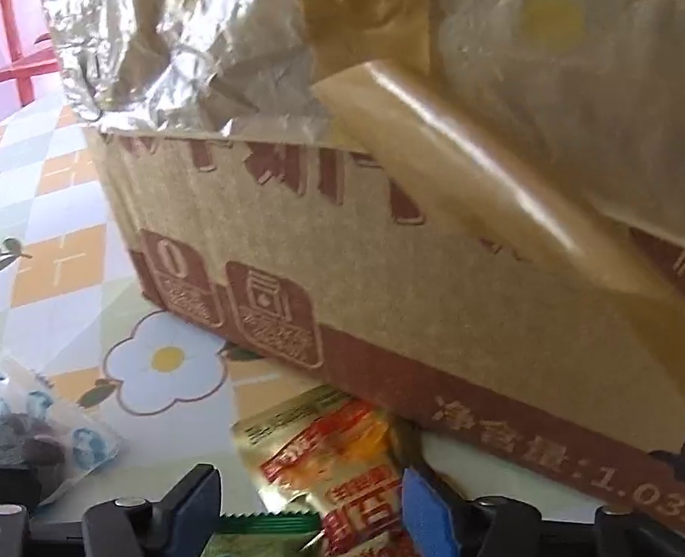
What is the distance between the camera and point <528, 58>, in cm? About 8.5 cm.
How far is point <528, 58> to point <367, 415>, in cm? About 12.7 cm.
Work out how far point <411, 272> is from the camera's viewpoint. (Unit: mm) About 135 mm.
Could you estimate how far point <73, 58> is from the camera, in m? About 0.151 m.
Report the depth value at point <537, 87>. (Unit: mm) About 88 mm.
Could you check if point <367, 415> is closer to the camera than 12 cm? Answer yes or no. No.
